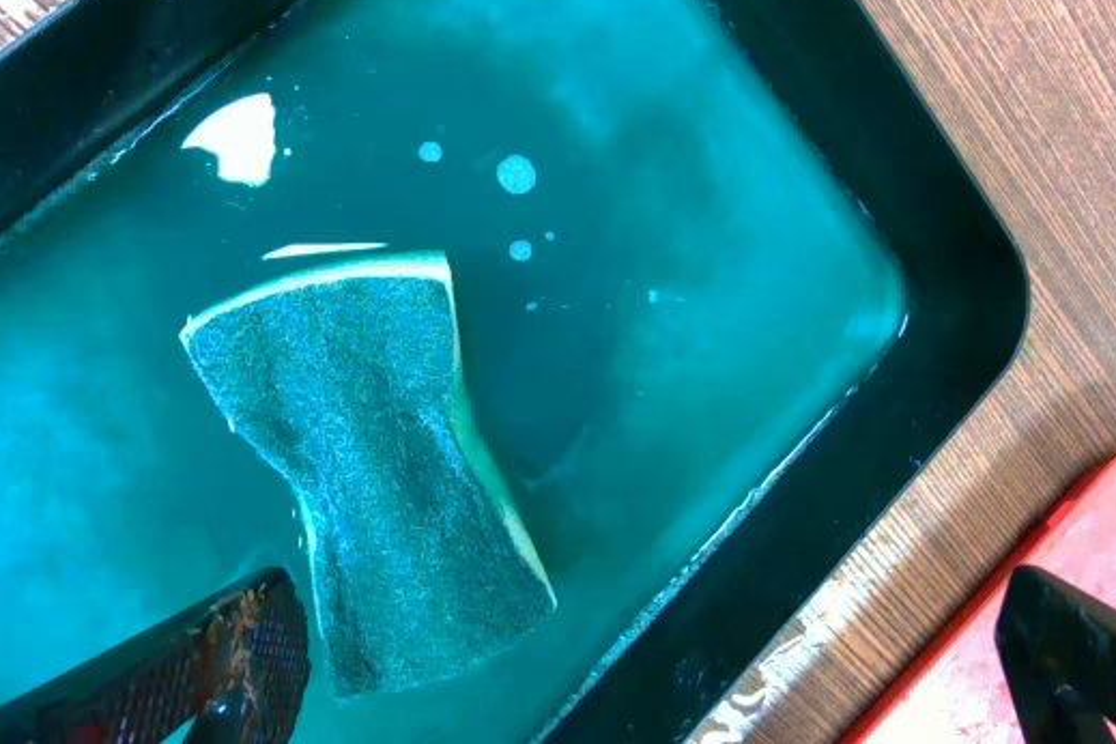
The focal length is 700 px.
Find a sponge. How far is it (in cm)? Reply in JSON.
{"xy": [323, 355], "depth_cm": 14.0}
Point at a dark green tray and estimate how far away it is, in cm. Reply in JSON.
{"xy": [115, 54], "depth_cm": 13.0}
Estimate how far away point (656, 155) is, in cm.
18.7
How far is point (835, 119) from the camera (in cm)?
19.0
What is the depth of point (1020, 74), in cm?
22.8
